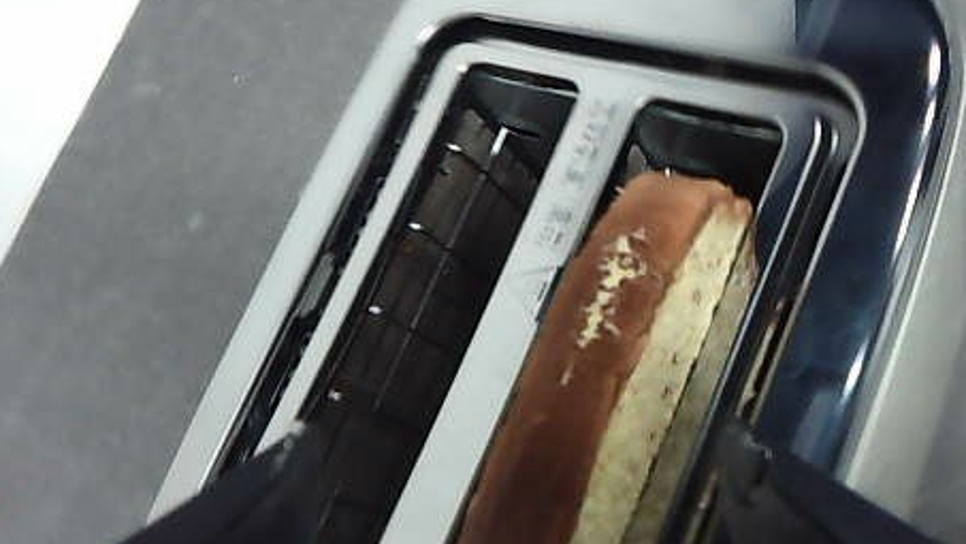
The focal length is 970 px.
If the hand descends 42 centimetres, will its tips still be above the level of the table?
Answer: No.
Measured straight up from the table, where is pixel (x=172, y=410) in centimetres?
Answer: Its height is 0.0 centimetres.
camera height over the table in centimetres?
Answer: It's 38.5 centimetres up.
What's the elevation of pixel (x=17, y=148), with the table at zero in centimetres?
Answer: It's 2.5 centimetres up.
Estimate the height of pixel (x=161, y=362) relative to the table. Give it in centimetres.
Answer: It's 0.0 centimetres up.
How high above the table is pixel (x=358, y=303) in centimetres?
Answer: It's 17.5 centimetres up.
